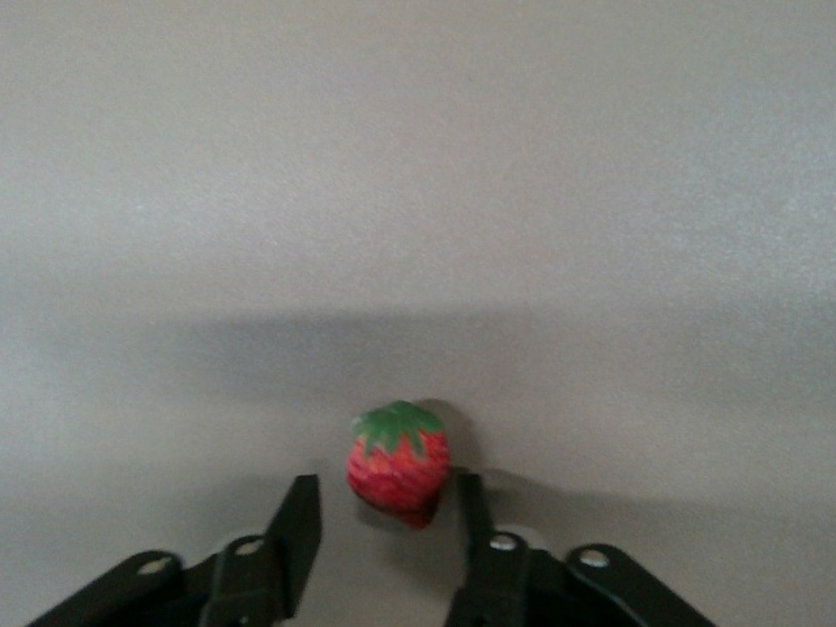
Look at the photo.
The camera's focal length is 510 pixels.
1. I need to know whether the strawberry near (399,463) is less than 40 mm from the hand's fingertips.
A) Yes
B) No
A
